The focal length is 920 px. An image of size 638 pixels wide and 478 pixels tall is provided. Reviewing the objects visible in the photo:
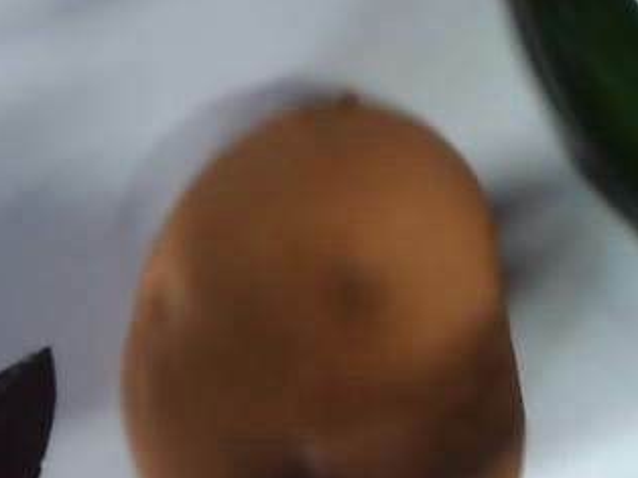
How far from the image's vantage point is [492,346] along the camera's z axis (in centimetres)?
15.1

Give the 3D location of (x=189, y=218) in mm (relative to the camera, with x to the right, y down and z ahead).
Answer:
(-21, -3, 150)

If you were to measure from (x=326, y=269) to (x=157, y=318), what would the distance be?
0.097 ft

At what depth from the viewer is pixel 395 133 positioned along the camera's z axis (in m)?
0.16

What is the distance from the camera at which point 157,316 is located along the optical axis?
0.15 meters

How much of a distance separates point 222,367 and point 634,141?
0.296 feet

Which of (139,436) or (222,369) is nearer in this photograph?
(139,436)

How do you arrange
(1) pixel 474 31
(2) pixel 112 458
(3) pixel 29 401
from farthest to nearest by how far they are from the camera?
(1) pixel 474 31, (3) pixel 29 401, (2) pixel 112 458

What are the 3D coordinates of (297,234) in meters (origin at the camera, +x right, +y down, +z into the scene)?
(-0.003, -0.001, 0.141)

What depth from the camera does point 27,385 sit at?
0.397 ft

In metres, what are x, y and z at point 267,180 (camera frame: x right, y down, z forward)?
(-0.008, -0.009, 0.147)

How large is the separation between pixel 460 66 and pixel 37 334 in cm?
10.6

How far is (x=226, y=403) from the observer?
0.457 ft

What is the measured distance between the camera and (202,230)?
5.76 inches

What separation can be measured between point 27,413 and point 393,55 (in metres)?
0.11

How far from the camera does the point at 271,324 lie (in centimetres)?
13.9

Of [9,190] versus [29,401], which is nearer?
[29,401]

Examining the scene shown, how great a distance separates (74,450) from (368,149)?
0.316 feet

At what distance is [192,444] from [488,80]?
0.12 meters

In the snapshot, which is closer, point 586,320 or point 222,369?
point 222,369

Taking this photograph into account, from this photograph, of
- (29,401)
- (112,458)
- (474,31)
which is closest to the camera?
(112,458)

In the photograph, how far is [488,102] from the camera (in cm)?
19.8

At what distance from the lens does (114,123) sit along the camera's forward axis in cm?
19.8
